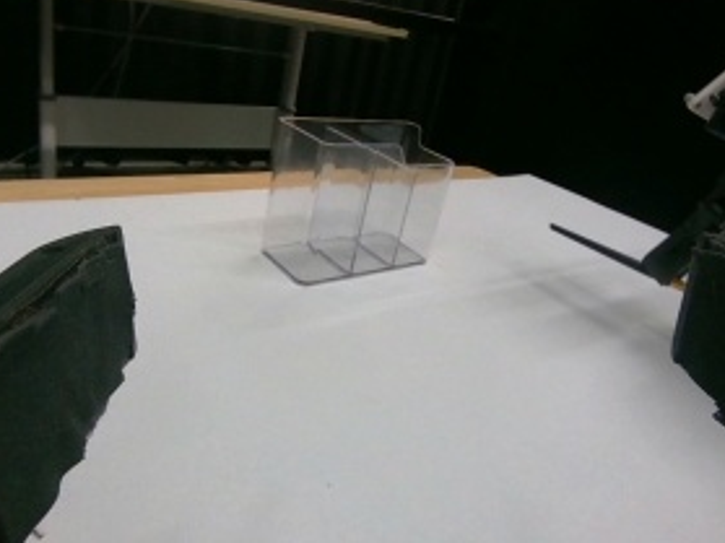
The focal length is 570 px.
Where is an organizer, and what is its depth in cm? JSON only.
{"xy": [359, 183], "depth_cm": 38.0}
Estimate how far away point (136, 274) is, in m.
0.360
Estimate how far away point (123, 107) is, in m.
1.682
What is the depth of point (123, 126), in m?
1.708
